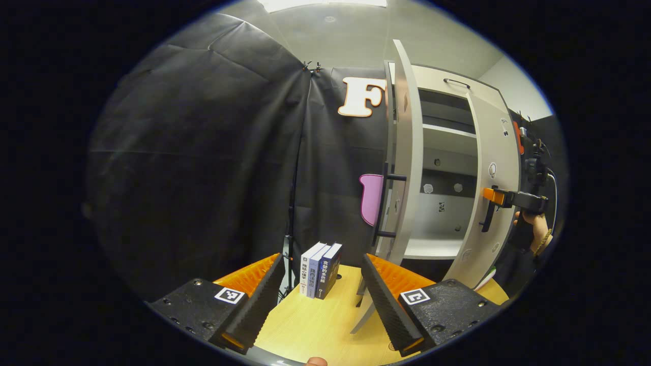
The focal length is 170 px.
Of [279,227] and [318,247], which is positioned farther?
[279,227]

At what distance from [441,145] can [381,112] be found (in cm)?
34.1

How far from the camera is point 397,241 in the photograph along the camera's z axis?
0.621 feet

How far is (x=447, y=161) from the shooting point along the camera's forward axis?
0.56m

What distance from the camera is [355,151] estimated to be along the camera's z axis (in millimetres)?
748

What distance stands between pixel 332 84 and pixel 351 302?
1228 mm

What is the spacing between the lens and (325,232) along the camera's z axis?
2.756ft

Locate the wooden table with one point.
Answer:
(309, 325)

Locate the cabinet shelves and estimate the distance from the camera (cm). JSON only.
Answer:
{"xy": [440, 246], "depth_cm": 43.0}

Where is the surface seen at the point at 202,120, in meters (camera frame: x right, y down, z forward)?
(-0.323, -0.198, 0.307)

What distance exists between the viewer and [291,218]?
0.82m

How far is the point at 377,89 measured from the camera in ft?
2.17

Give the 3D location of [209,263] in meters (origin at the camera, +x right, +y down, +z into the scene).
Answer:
(-0.388, 0.297, 0.388)

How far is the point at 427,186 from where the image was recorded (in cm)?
59.4

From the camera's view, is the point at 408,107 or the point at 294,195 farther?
the point at 294,195

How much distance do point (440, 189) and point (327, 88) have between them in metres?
0.81

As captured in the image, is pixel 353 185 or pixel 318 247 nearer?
pixel 318 247

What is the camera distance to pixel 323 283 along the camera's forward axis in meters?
0.53

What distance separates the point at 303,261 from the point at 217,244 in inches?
12.37
